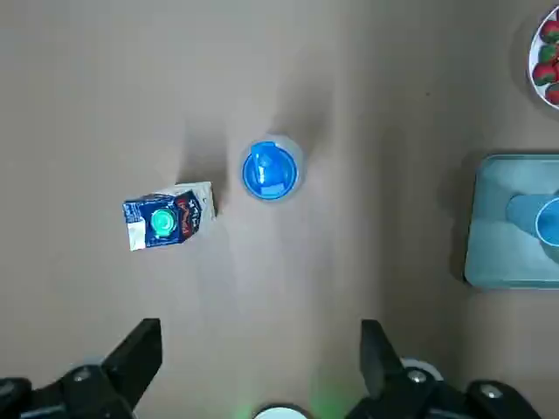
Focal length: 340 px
[INFO] the spot at x=218, y=361 z distance from camera (millimetres): 720
[INFO] distance from camera to the spot at x=210, y=394 (millimetres): 738
[INFO] the spot at x=314, y=115 depth (from camera) (millimetres): 608
[INFO] real distance the spot at x=210, y=394 to the spot at x=352, y=271 (millimetres): 416
[INFO] the spot at x=224, y=147 depth from viewpoint (millimetres): 627
[INFO] depth reading for the spot at x=58, y=42 (millimetres): 599
[INFO] camera range to the spot at x=352, y=271 (millimetres): 666
[INFO] range the spot at x=243, y=98 to the spot at x=218, y=361 (millimetres): 539
